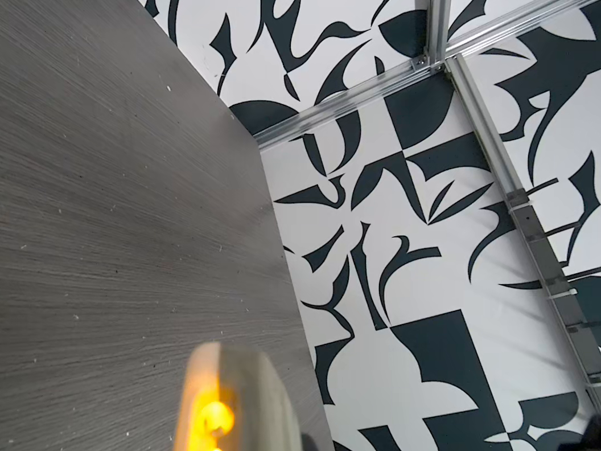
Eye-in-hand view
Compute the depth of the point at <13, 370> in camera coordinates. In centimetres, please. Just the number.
17.9
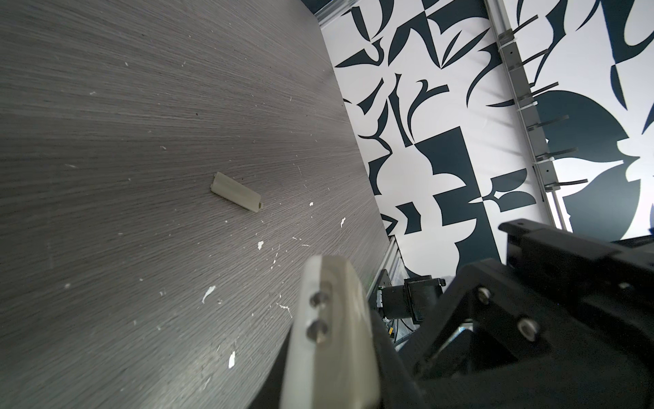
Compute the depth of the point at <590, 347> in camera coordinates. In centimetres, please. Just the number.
7.4
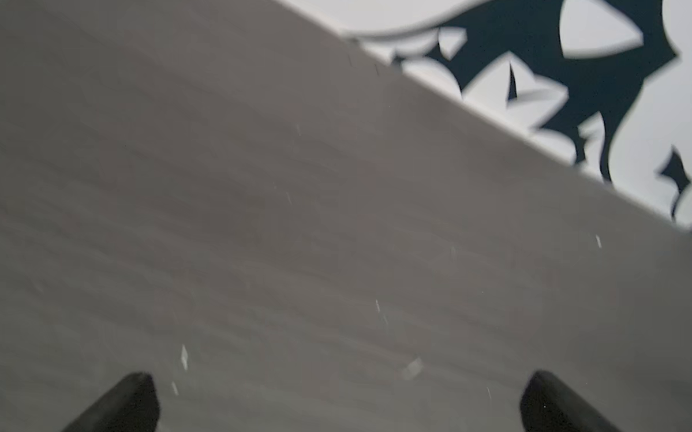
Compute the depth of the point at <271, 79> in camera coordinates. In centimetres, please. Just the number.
40.2
